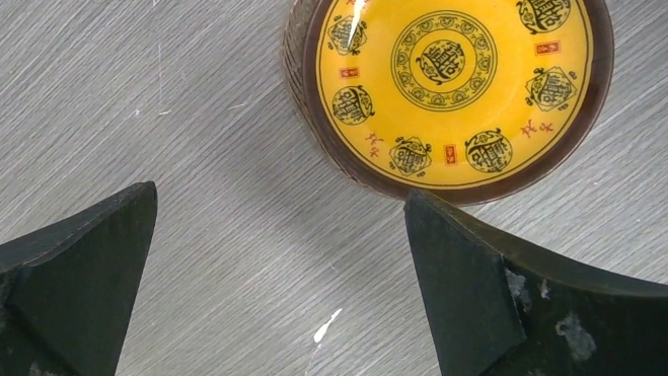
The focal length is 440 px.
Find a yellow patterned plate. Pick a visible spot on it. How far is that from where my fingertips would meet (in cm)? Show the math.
Where the fingertips would meet: pixel (277, 198), depth ≈ 14.9 cm
Yellow patterned plate: pixel (458, 58), depth ≈ 23.5 cm
Forward = object depth − fingertip depth = 23.5 − 14.9 = 8.6 cm
Right of the fingertips ≈ 9.6 cm
Down from the fingertips ≈ -6.5 cm
Distance = √(forward² + right² + down²) = √(8.6² + 9.6² + (-6.5)²) = 14.4 cm
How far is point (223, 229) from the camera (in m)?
0.276
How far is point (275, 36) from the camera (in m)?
0.265
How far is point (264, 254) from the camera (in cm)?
27.3
